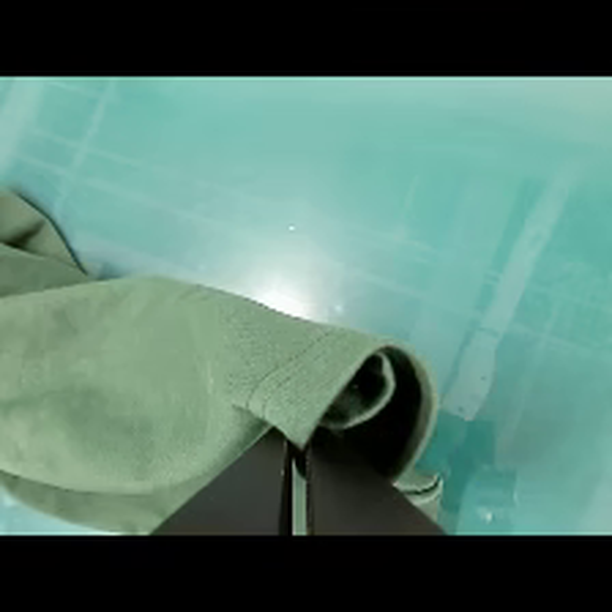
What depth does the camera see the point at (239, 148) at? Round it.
46 centimetres
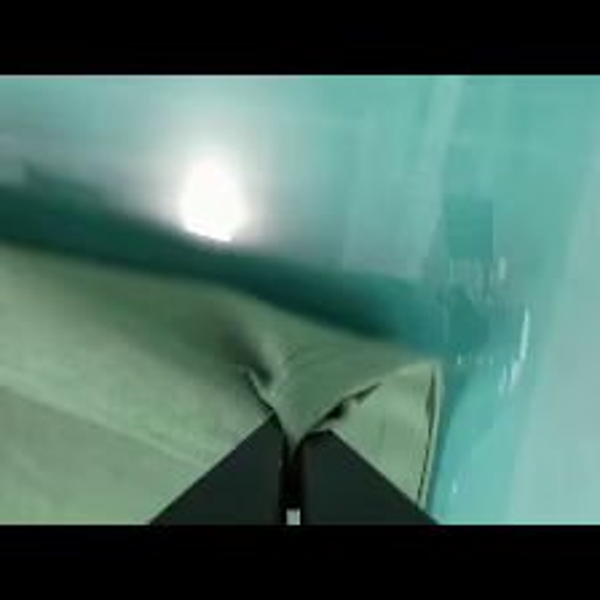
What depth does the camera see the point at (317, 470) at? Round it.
13 centimetres
